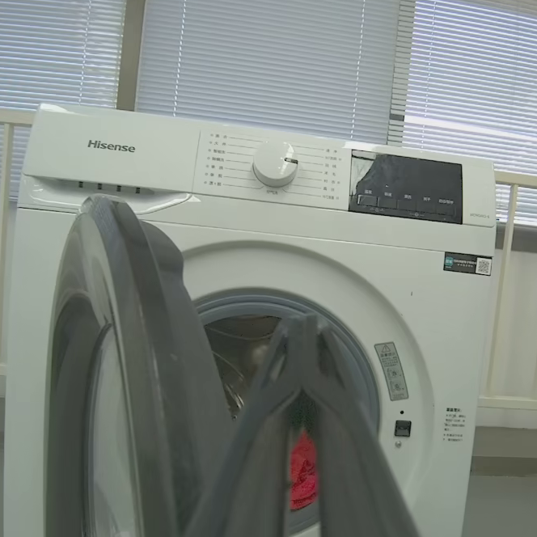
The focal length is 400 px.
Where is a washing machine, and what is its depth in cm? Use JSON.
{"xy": [305, 224], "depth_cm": 47.7}
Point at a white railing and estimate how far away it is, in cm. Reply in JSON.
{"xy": [531, 396], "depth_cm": 137.0}
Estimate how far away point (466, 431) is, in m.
0.49
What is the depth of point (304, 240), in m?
0.47
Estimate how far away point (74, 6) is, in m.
1.17
